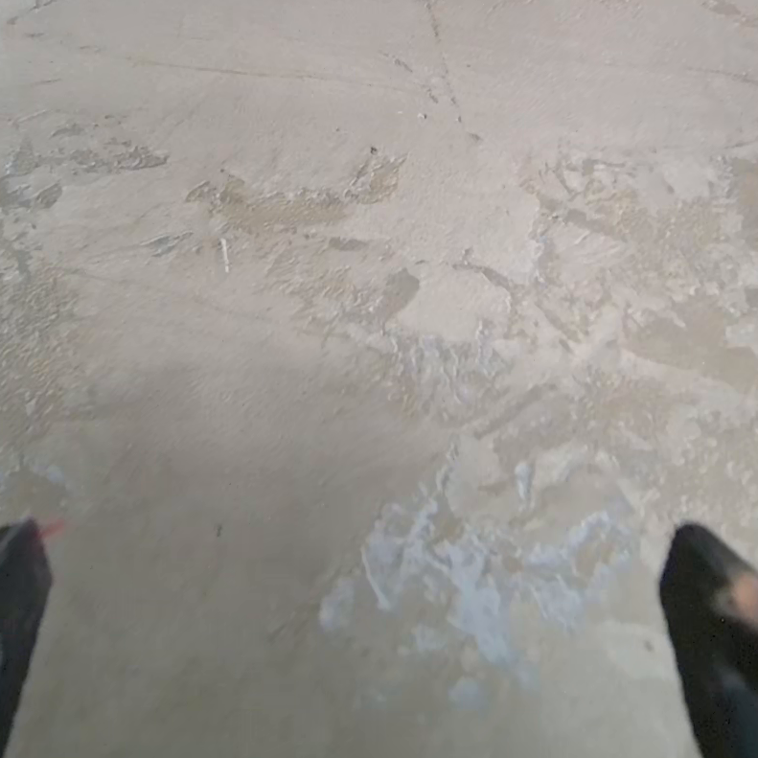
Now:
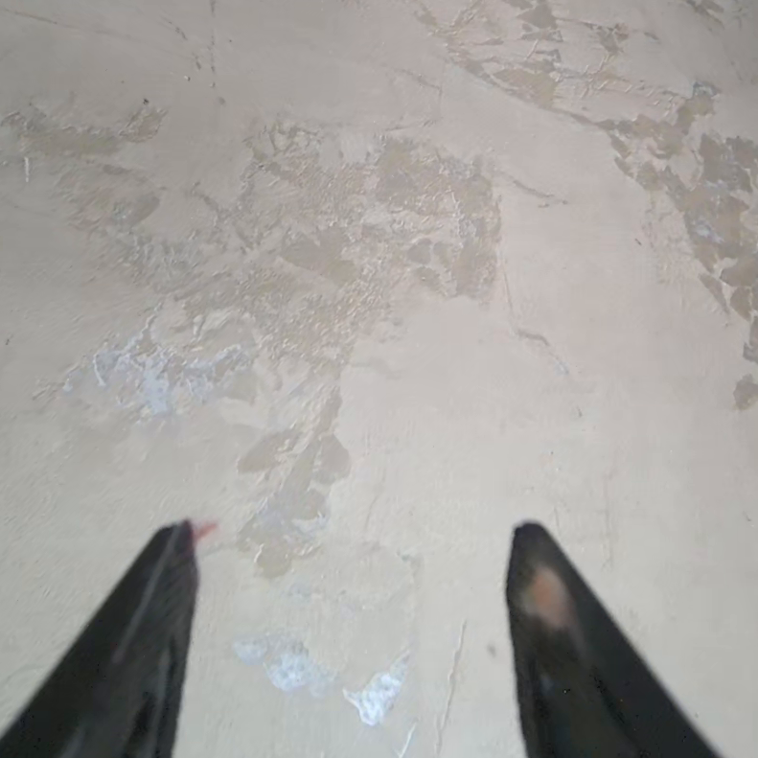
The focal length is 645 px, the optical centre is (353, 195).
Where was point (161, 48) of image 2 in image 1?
[382, 85]
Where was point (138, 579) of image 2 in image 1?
on the gripper
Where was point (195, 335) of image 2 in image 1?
[523, 500]
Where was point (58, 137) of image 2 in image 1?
[265, 208]
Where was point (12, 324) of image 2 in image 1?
[226, 498]
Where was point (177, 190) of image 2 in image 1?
[442, 262]
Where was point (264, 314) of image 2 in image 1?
[629, 451]
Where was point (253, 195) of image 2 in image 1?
[555, 258]
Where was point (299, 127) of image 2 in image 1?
[595, 160]
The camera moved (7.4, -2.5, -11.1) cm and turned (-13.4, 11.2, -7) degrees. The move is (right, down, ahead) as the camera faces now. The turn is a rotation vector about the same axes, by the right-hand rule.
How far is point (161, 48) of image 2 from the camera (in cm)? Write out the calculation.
In image 1: (382, 85)
Lens distortion: small, but non-square pixels can throw off triangulation
Depth ≈ 34.5 cm
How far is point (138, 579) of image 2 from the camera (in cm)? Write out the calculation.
In image 1: it moves with the camera, so can't triangulate
Depth ≈ 8.1 cm
